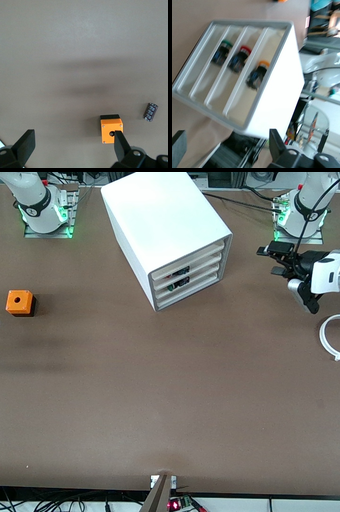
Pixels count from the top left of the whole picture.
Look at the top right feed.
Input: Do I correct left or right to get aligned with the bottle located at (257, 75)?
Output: right
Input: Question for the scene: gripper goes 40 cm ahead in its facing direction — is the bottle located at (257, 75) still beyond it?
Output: No
